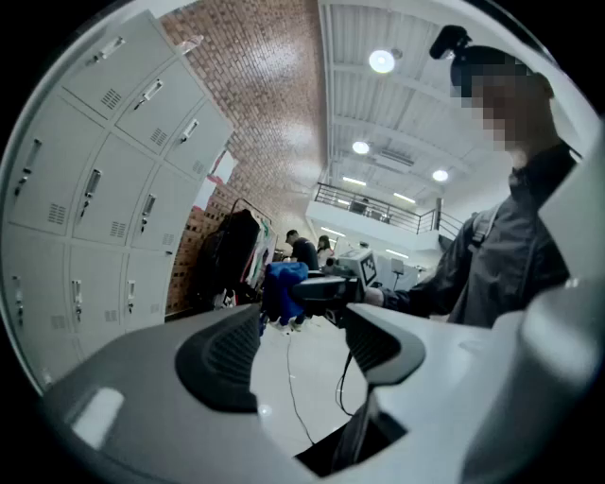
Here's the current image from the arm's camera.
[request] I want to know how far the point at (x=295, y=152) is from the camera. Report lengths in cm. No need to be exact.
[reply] around 279 centimetres
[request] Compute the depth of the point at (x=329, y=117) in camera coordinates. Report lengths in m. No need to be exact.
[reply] around 3.86 metres
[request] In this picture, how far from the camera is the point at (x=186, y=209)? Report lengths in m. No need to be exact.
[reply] around 0.68 metres
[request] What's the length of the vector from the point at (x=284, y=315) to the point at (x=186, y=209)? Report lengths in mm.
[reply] around 880 millimetres
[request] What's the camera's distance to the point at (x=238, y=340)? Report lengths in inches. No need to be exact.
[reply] around 3 inches
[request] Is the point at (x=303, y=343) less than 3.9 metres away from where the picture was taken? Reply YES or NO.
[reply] YES
